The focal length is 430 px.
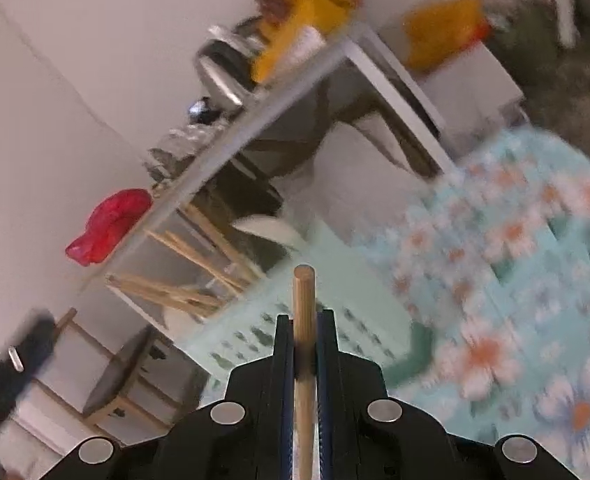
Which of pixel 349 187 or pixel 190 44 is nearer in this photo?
pixel 349 187

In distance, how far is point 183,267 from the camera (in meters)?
2.355

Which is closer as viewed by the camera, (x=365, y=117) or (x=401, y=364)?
(x=401, y=364)

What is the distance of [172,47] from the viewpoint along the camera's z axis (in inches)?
82.99

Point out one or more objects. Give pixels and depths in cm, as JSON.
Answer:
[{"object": "wooden chopstick", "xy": [304, 323], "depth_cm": 10.4}]

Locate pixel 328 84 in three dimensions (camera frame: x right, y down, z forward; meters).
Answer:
(0.143, -0.671, 1.777)

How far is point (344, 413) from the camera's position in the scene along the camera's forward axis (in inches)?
3.11

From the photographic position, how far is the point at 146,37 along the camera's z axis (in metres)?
2.104

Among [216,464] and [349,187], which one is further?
[349,187]

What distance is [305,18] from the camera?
2.639 feet

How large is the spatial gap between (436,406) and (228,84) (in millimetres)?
997

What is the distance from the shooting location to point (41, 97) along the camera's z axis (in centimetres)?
218.0

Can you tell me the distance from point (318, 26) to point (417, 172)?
831 millimetres

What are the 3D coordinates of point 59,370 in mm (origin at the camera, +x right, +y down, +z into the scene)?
(-980, 547, 1533)

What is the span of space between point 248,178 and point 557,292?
6.717 ft

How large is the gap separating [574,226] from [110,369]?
68.10 inches

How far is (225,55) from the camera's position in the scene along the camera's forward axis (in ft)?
3.362

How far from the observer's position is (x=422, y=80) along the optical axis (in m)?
1.603
